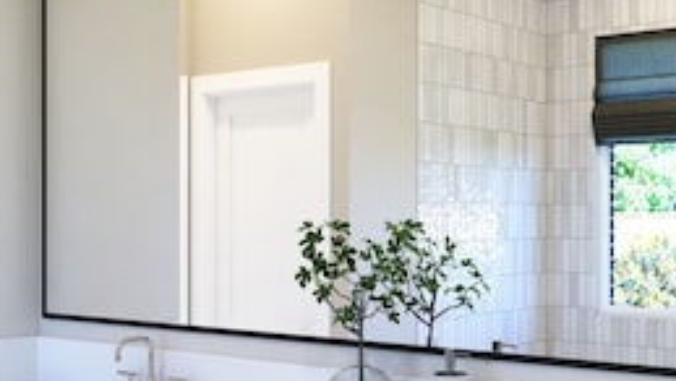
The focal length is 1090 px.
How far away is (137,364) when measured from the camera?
2936 millimetres

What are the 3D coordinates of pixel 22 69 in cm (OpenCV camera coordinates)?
(-90, -34, 321)

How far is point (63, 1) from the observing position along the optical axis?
10.4 feet

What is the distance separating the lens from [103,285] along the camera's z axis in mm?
3032

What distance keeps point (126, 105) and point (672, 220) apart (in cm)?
156

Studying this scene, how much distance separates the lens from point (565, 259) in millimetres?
2124

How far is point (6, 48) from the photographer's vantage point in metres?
3.17

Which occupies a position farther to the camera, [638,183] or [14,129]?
[14,129]

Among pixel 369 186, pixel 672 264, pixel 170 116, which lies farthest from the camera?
pixel 170 116

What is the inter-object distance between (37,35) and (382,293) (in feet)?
4.83

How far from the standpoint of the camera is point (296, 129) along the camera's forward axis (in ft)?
8.40

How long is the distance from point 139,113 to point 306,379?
89 cm

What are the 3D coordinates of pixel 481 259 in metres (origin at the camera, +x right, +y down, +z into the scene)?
(0.30, 0.14, 2.22)

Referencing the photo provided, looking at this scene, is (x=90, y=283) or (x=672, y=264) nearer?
(x=672, y=264)

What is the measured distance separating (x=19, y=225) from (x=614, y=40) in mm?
1862

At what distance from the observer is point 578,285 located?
2099mm

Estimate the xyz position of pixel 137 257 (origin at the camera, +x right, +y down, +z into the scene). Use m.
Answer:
(-0.54, 0.18, 2.94)

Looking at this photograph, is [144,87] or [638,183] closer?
[638,183]

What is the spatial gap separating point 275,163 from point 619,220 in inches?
34.9

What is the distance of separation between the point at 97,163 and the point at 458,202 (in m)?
1.22

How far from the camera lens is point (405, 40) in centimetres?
236

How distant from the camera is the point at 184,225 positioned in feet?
9.27

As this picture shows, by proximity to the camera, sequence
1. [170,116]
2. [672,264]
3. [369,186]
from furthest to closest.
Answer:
[170,116], [369,186], [672,264]
